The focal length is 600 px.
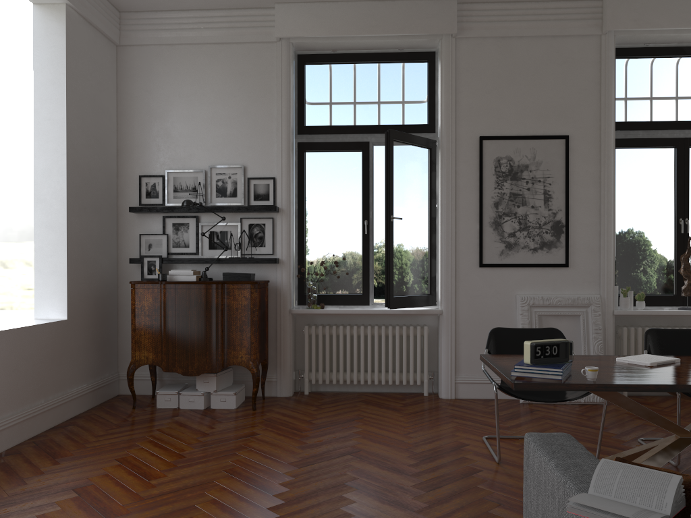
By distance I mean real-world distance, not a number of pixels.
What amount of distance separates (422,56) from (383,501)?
4.67 metres

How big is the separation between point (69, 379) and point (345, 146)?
11.6ft

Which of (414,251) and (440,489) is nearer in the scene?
(440,489)

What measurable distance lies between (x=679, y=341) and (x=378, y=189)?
221 inches

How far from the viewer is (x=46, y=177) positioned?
17.3ft

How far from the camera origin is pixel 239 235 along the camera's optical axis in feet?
20.2

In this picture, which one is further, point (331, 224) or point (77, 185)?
point (331, 224)

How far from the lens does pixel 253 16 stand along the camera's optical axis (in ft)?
20.1

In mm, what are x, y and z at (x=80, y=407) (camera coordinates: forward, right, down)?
(5473, -2423, 1242)

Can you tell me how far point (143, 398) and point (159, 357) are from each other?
77 centimetres

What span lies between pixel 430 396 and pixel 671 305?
268cm

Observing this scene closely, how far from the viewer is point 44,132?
17.3ft

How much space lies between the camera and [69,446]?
4475mm

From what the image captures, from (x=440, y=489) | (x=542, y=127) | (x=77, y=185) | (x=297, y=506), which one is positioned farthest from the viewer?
(x=542, y=127)

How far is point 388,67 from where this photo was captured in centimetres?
638

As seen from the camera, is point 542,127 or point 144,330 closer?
point 144,330

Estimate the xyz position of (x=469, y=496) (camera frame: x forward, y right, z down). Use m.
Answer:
(3.49, 0.72, 1.31)

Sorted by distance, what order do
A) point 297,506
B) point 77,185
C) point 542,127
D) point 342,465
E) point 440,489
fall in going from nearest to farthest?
point 297,506 < point 440,489 < point 342,465 < point 77,185 < point 542,127

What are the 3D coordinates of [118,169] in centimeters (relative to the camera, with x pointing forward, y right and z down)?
(626, -238, -107)

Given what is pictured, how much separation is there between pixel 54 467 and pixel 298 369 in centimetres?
294

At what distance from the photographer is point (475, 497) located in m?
3.47

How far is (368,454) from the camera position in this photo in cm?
426

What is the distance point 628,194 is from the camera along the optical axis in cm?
625
